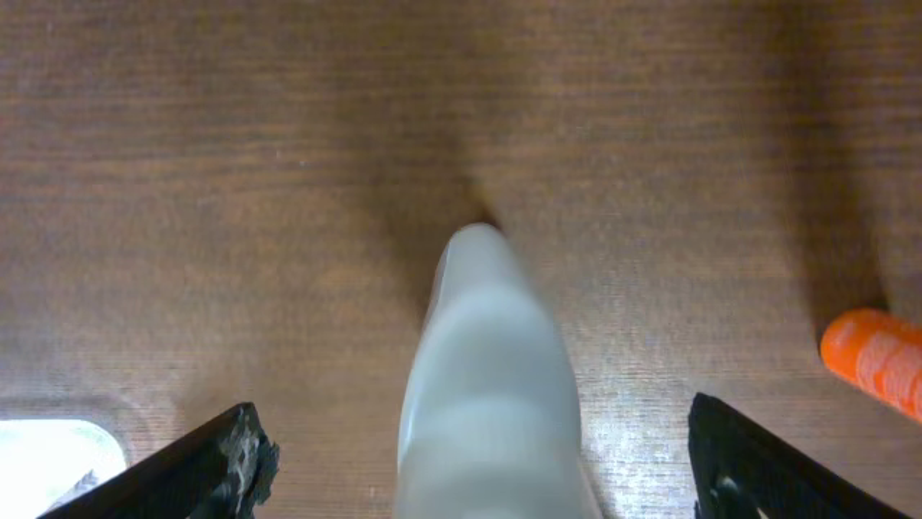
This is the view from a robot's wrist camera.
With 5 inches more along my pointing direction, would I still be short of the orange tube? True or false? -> False
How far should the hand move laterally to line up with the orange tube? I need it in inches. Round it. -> 5 inches to the right
